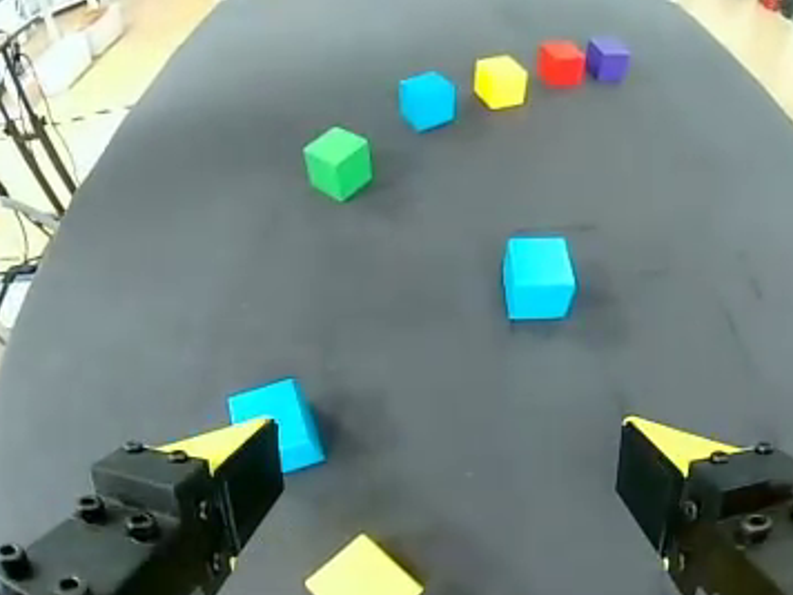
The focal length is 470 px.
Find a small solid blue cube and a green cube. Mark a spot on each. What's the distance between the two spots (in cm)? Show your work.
Small solid blue cube: at (537, 275), depth ≈ 22.2 cm
Green cube: at (341, 163), depth ≈ 26.9 cm
Gap across the image ≈ 12.5 cm
Depth gap = 26.9 - 22.2 = 4.7 cm
Straight-line distance = sqrt(gap across the image^2 + depth gap^2) = sqrt(12.5^2 + 4.7^2) = 13.4 cm
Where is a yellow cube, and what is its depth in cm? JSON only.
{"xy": [366, 589], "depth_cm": 13.0}
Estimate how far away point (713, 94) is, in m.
0.411
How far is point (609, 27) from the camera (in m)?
0.492
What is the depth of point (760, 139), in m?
0.369
